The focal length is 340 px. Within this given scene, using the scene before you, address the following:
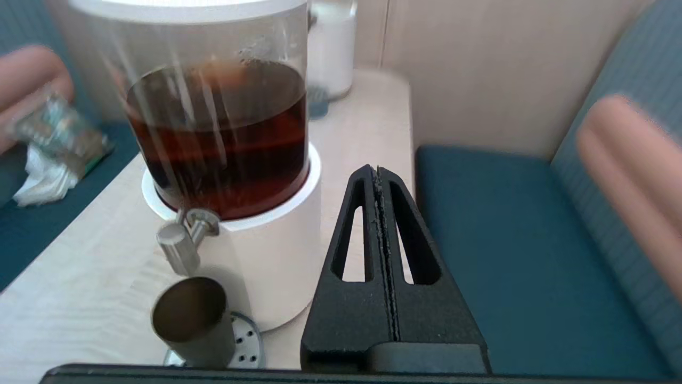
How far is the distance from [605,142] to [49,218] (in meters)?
1.809

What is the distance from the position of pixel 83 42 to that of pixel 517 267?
183.3cm

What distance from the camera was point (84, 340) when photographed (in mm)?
484

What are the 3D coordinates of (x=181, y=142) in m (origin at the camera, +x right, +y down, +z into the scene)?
(-0.138, -0.044, 0.294)

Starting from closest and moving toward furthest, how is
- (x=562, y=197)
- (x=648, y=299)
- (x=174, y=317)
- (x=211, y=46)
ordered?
(x=211, y=46)
(x=174, y=317)
(x=648, y=299)
(x=562, y=197)

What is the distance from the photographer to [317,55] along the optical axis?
1007mm

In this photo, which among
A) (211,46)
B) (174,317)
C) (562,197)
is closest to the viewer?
(211,46)

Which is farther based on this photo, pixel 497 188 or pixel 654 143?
pixel 497 188

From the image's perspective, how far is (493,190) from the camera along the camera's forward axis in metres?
1.212

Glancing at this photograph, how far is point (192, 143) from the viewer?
0.965ft

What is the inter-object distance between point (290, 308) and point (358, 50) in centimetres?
105.5

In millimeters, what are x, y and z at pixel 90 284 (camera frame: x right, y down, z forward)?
(-408, 147, 552)

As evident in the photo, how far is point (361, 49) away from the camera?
1261 mm

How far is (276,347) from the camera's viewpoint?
48.2cm

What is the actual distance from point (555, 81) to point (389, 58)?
2.015 ft

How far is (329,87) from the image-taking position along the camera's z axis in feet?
3.407

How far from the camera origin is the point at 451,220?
1098 mm

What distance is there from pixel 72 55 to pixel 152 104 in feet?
5.148

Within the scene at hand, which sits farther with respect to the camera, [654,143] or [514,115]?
[514,115]

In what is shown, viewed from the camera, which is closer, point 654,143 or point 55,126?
point 654,143

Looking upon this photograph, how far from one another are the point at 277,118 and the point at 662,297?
3.465 ft

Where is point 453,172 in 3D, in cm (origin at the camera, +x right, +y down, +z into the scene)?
(42.1, -7.9, 128.4)

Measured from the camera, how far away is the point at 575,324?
83.2cm
